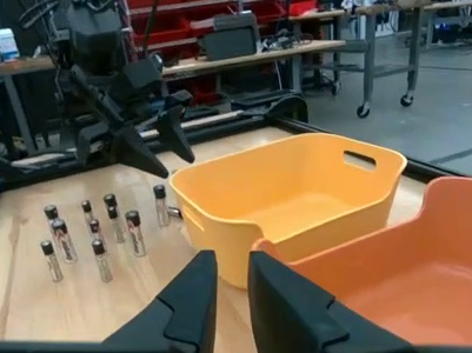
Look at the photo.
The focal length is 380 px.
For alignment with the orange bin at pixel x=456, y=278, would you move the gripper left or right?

Right

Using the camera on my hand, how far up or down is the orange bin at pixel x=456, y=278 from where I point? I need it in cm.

11.2cm down

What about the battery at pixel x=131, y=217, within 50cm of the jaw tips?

Yes

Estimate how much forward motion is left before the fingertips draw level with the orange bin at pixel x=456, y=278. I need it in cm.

~16.5cm

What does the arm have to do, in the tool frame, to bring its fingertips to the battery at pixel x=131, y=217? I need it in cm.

7.8cm left, 10.0cm down, 26.0cm forward

